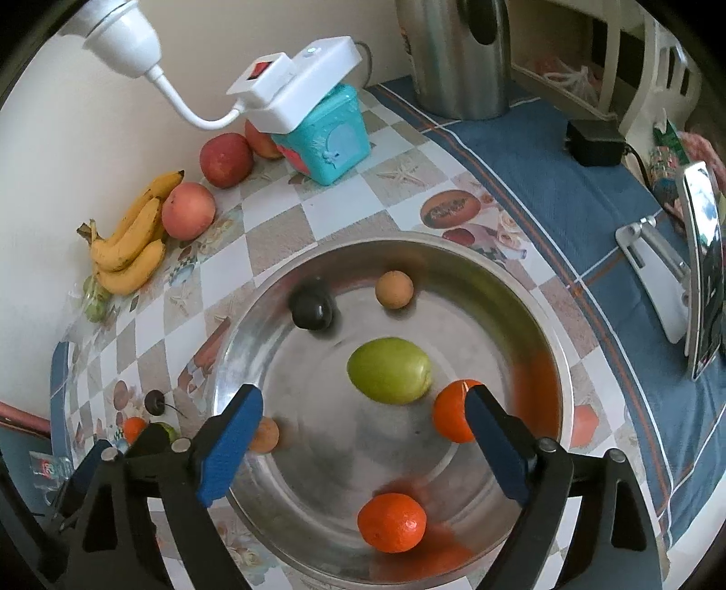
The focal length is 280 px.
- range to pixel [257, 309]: 0.193 meters
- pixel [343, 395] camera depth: 0.185 meters
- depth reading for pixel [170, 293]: 0.273 meters
